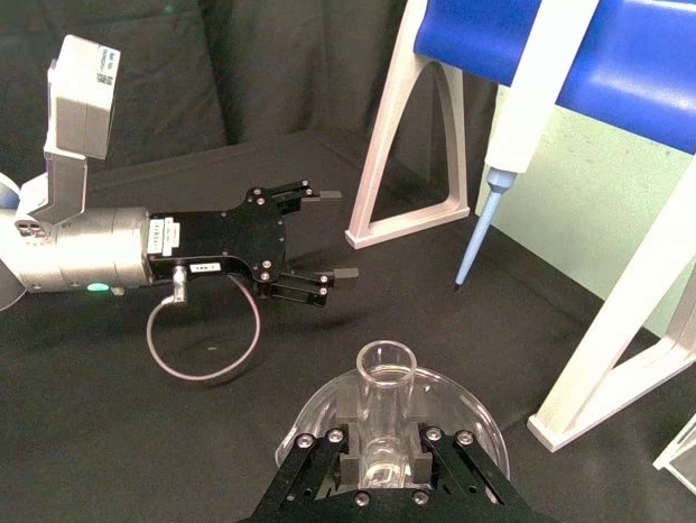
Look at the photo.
- Which is nearest the camera out of pixel 606,493 and pixel 351,217? Answer in JSON.
- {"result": "pixel 606,493"}
- Tell me how far into the scene pixel 266,198 sits, measured from the camera. Report lengths in mm. Answer in JSON.
- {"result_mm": 350}
- Does pixel 563,513 fall at a range of less than 500 mm from the camera? Answer in JSON.
- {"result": true}
- Depth comparison between pixel 70,232 and pixel 11,126: which is farther? Answer in JSON.
- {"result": "pixel 11,126"}
- Is pixel 152,124 in excess of 300 mm from the lens? Answer in JSON.
- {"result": true}
- I'd like to know the distance between pixel 266,198 and pixel 152,124. Report lengths in mm. Answer in JSON.
- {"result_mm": 408}
